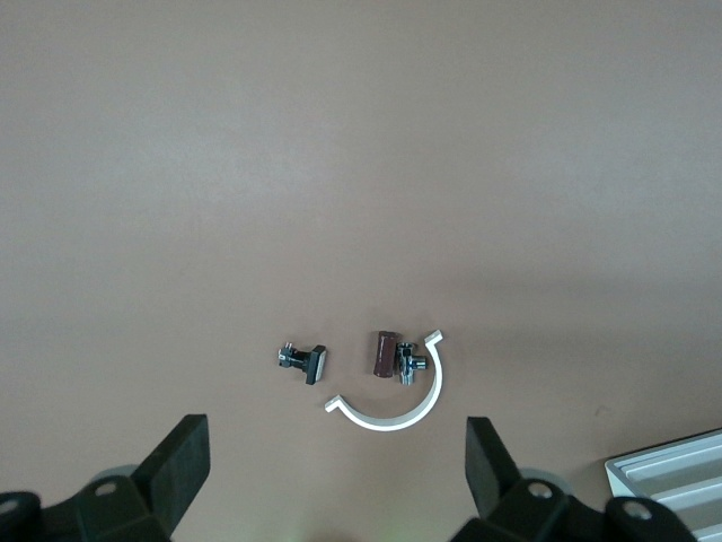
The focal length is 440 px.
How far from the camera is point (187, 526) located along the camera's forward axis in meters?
0.682

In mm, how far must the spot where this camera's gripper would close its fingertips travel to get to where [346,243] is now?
464

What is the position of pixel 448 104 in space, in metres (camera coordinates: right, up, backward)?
(0.113, 0.230, -0.586)

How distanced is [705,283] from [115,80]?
86.6cm

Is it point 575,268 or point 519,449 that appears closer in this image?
point 575,268

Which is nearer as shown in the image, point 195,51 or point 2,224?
point 195,51

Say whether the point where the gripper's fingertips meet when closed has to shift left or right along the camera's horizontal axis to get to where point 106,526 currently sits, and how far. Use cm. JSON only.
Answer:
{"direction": "left", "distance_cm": 4.5}

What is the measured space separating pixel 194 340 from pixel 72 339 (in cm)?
18.3

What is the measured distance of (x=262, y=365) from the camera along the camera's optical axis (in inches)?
25.33

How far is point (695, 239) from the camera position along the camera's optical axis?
23.80 inches

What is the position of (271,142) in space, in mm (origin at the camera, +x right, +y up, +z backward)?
(-128, 182, -597)

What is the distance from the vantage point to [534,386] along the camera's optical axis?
64.0 cm

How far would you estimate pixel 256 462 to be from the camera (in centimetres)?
66.5

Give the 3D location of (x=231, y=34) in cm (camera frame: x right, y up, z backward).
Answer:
(-17.7, 32.1, -57.8)

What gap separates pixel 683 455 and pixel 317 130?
0.698 m

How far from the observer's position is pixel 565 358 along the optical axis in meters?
0.633

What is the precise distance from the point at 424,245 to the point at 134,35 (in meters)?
0.482

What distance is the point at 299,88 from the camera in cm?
58.6

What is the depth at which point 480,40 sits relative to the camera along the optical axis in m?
0.574

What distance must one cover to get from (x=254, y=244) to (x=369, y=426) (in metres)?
0.309

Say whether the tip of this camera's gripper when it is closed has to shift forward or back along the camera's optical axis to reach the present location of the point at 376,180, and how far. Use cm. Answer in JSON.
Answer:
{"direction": "forward", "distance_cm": 43.8}

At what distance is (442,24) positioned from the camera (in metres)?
0.572

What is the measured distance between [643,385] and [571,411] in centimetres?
11.1

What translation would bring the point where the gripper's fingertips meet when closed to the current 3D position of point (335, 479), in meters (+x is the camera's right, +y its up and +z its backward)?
(-0.034, -0.249, -0.503)
